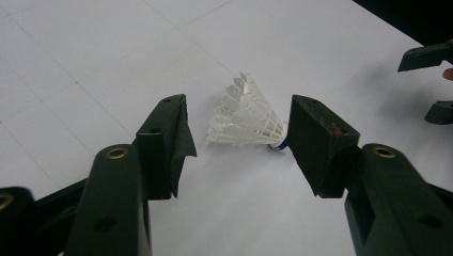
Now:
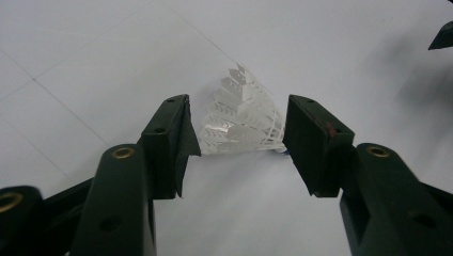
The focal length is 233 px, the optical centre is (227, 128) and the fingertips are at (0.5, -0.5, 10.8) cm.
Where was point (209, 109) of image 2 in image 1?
[216, 112]
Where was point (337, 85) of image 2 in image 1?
[324, 100]
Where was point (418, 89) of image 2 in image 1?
[395, 107]
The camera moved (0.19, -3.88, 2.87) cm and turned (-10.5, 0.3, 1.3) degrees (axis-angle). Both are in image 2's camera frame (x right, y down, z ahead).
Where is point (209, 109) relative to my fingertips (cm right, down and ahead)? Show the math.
In image 1: (216, 112)
Lens distortion: small
With the camera's turn undone = (216, 112) rotated by (10.5, -0.3, -1.3) degrees = (214, 68)
Disparity in y = 68 - 109 = -41 px
Pixels from centre = 68 - 128 = -60 px
Depth = (focal length × move down - pixels from centre × move ahead) / disparity = (233 × (-3.88) - (-60) × 2.87) / (-41) = (-904.04 - (-172.2)) / (-41) = -731.84 / (-41) = 17.8 cm
Right of the camera = (x - centre x) × depth / focal length = (209 - 227) × 17.8 / 233 = -1.4 cm
Down from the camera = (y - centre y) × depth / focal length = (109 - 128) × 17.8 / 233 = -1.5 cm
From the fingertips = (right, down, depth) - fingertips = (-1.4, -1.5, 17.8) - (0.5, -0.5, 10.8) = (-1.9, -1.0, 7.0) cm
Would the fingertips close on that exact spot? no
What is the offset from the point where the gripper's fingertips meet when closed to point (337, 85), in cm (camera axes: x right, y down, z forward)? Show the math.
In image 1: (324, 100)
Lens distortion: small
With the camera's turn undone = (324, 100) rotated by (10.5, -0.3, -1.3) degrees = (325, 53)
Disparity in y = 53 - 85 = -32 px
Pixels from centre = 53 - 128 = -75 px
Depth = (focal length × move down - pixels from centre × move ahead) / disparity = (233 × (-3.88) - (-75) × 2.87) / (-32) = (-904.04 - (-215.25)) / (-32) = -688.79 / (-32) = 21.5 cm
Right of the camera = (x - centre x) × depth / focal length = (337 - 227) × 21.5 / 233 = 10.2 cm
Down from the camera = (y - centre y) × depth / focal length = (85 - 128) × 21.5 / 233 = -4.0 cm
From the fingertips = (right, down, depth) - fingertips = (10.2, -4.0, 21.5) - (0.5, -0.5, 10.8) = (9.7, -3.5, 10.7) cm
Would the fingertips close on that exact spot? no
